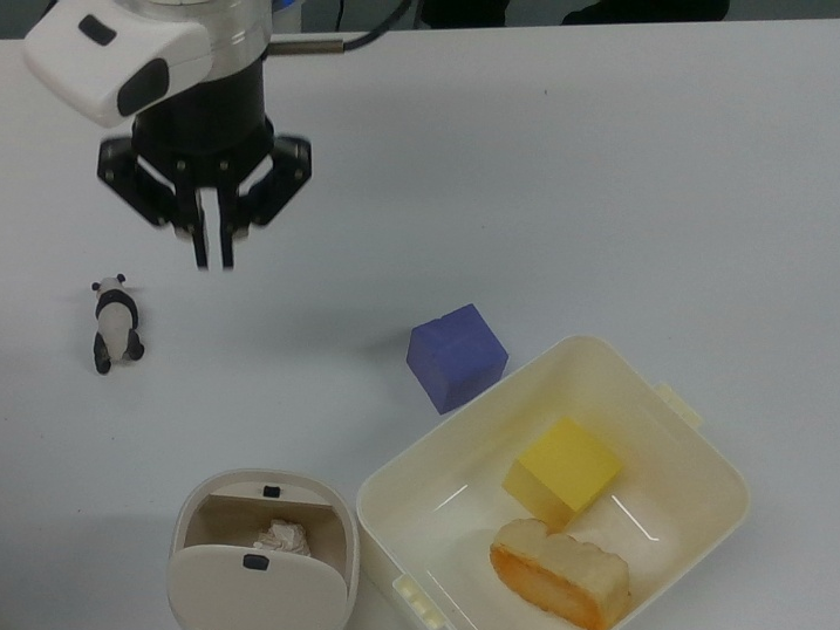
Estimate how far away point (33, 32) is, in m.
0.52
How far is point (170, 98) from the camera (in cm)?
55.4
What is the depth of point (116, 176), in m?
0.63
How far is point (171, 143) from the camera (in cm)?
58.2
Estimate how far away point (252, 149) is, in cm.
61.8
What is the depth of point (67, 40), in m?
0.51
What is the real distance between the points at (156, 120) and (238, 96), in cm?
4.7
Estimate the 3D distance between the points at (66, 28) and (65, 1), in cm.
1.7
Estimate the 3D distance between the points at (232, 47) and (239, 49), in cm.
0.5
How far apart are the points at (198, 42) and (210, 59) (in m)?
0.01
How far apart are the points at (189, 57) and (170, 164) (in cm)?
10.7
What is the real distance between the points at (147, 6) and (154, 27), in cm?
1.0
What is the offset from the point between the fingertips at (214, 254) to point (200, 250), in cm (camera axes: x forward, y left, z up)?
-2.0, 0.8, 0.0
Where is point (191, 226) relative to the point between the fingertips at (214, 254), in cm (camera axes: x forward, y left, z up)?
-4.2, 1.1, 1.1
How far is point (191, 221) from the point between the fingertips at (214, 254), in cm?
4.9
